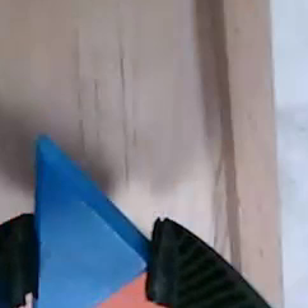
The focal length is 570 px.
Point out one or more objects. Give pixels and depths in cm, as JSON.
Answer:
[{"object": "blue triangle", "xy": [70, 196], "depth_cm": 11.3}, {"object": "tray", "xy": [245, 62], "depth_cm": 12.5}]

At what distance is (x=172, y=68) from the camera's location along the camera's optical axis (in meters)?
0.129

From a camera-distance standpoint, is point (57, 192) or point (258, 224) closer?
point (57, 192)

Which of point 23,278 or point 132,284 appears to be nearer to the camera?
point 23,278

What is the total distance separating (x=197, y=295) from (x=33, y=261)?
3.7 centimetres

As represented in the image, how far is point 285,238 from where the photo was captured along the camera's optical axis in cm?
15.2

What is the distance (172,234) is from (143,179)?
0.86 inches

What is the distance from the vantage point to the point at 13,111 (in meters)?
0.124

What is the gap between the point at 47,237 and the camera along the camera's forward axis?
0.382ft

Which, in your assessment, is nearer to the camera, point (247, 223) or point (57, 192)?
point (57, 192)

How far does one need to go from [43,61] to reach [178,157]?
39 millimetres

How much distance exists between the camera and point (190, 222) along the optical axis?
144mm

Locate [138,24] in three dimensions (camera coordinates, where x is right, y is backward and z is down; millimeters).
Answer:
(-3, -123, -28)

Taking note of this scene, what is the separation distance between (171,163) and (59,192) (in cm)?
3.4

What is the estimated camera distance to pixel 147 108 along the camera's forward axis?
0.429ft

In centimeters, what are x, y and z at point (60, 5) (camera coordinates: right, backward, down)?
(-1.9, -11.8, -3.1)

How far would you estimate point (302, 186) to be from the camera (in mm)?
147

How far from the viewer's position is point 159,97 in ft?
0.428
